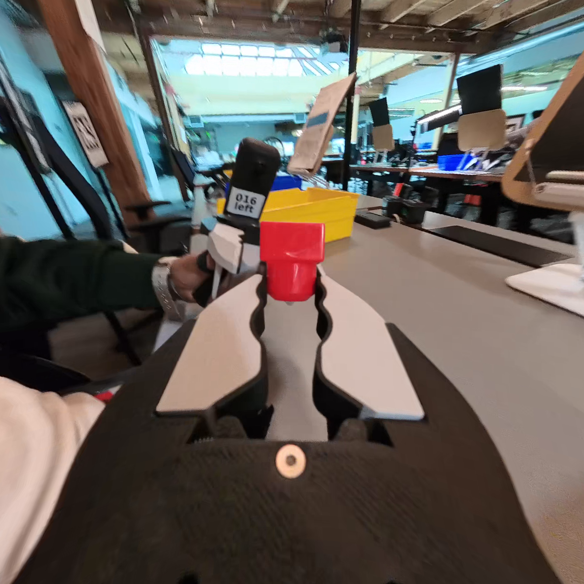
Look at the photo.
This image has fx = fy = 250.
How far is the red box at pixel (292,246) from me, looking through this camera, in cm? Round it. Leave out the unit.
12

Which has more distance from the camera: pixel (4,182) or pixel (274,212)?
pixel (4,182)

Depth reading at pixel (174,326), in cm? Round it. Leave out the unit.
33

which one closer to camera, pixel (265,225) or pixel (256,32)?
pixel (265,225)

Does pixel (506,435) fall at a range of less than 28 cm from the camera?
yes

What's the straight distance from pixel (4,182) over to the red box at pixel (292,246), in cm? Round it. Leave out the unit.
482

distance camera pixel (390,429)
Report lengths in cm. Round it. Leave out the unit.
6

If you measured straight from pixel (265,225) to pixel (274,212) with a ruler, what would you get, in cm? Round it. Leave out the unit.
37

